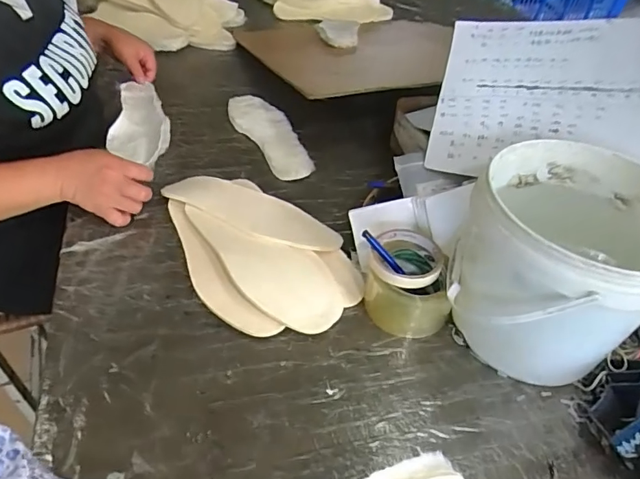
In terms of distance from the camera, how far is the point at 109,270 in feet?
1.93

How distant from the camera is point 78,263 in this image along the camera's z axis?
1.909 feet

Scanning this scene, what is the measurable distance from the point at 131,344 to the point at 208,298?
0.10 meters

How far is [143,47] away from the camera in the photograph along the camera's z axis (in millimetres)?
869

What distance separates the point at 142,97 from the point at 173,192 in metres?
0.31

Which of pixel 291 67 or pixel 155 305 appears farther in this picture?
pixel 291 67

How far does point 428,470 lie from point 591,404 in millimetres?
242

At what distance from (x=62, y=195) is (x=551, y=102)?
633 millimetres

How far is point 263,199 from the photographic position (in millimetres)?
676

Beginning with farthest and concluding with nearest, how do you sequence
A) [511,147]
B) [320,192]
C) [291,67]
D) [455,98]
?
[291,67], [320,192], [455,98], [511,147]

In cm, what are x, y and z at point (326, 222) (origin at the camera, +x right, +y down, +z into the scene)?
(0.9, -2.6, 69.5)

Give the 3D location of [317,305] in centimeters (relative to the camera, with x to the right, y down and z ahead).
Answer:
(-0.3, 7.7, 54.9)

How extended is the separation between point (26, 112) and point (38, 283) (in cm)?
22.5

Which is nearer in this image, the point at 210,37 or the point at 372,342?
the point at 372,342

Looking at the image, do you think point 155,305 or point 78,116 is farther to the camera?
point 78,116

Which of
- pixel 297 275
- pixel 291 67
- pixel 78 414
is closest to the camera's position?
pixel 78 414

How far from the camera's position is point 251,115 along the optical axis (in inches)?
34.89

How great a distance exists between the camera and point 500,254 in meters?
0.46

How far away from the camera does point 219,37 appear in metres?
1.09

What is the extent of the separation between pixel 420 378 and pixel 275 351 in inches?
6.44

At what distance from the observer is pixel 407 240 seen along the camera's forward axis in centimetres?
58.3

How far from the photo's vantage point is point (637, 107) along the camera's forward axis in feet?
1.73

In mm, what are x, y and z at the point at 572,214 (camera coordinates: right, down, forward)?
(292, -29, 540)
